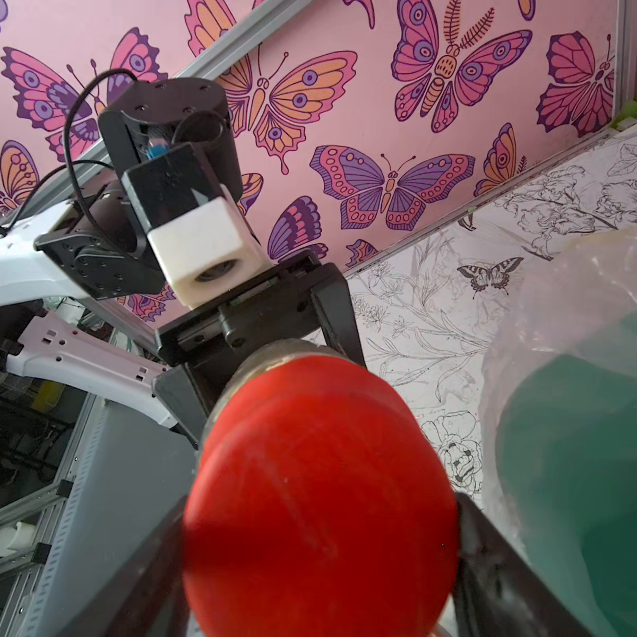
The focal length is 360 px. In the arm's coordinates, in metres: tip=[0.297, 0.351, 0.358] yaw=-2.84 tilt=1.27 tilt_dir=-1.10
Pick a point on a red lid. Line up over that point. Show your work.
Red lid: pixel (318, 497)
Going straight down, the gripper lands at: (324, 516)
Error right in the picture ≈ 0.011 m
Error up in the picture ≈ -0.003 m
Picture right, in the arm's axes = (cos(yaw), sin(yaw)) = (cos(-2.84), sin(-2.84)) = (-0.955, -0.297)
Picture up, in the arm's axes = (-sin(yaw), cos(yaw)) = (0.297, -0.955)
Move = error right * picture right + error up * picture up = 0.011 * (-0.955, -0.297) + (-0.003) * (0.297, -0.955) = (-0.011, 0.000) m
New position = tip + move = (0.297, 0.351) + (-0.011, 0.000) = (0.286, 0.351) m
Length of the move = sqrt((-0.011)^2 + 0.000^2) = 0.011 m
Lined up to begin with (within 0.02 m)? 0.011 < 0.02, so yes
